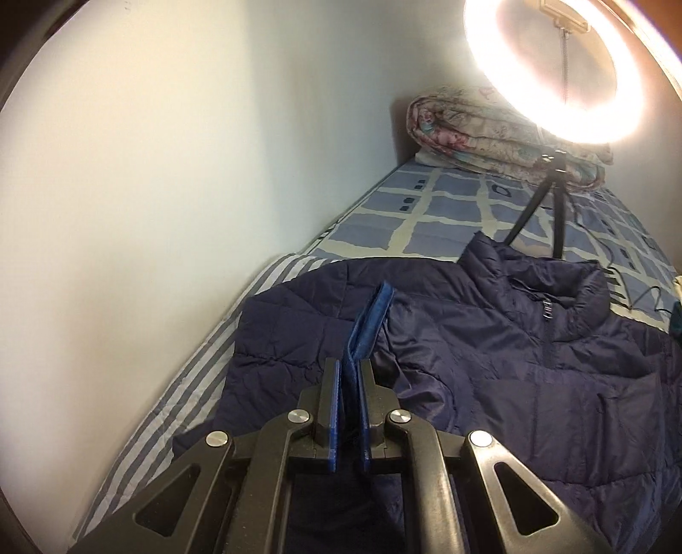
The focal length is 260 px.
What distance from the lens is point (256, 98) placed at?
30.8 cm

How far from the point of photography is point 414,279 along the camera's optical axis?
294 mm

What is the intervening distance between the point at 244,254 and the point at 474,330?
32.5 cm

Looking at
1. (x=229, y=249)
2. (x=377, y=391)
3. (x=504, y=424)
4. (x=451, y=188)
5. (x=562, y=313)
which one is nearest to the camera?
(x=377, y=391)

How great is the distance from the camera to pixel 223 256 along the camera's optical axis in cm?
33.1

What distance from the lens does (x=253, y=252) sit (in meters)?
0.39

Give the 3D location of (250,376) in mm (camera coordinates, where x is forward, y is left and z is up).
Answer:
(226, 84, -78)

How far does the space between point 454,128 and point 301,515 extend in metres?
0.96

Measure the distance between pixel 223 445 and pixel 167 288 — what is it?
0.25m

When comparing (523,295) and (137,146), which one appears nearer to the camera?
(137,146)

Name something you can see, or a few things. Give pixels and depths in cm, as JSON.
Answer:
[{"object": "jacket", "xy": [512, 362], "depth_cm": 20.7}, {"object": "small tripod", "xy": [559, 213], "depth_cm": 23.4}]

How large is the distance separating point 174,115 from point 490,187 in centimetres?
74.0

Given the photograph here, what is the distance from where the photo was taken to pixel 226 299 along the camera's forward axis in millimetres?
345

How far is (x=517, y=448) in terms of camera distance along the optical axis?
0.14 meters

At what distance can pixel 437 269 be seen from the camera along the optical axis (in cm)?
30.1

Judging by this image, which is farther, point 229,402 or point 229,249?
point 229,249

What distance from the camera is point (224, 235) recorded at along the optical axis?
326 millimetres

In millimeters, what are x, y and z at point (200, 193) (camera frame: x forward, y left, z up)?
(271, 170, 120)
